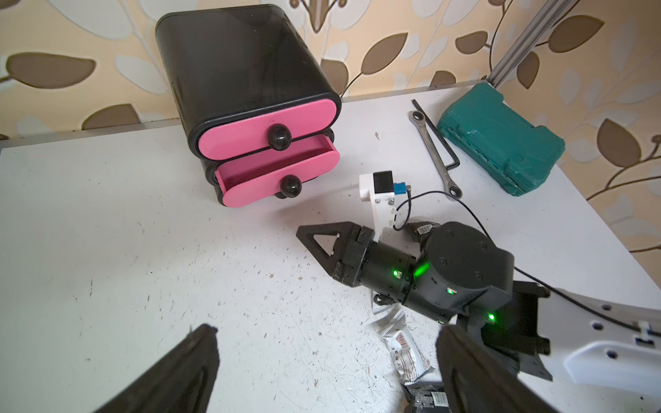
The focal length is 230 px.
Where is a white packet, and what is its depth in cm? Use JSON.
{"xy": [411, 363], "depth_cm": 32.2}
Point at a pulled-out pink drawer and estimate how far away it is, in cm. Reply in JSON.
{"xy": [251, 177], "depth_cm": 32.4}
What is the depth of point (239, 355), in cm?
31.3
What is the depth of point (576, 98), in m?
0.568
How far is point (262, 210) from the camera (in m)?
0.405
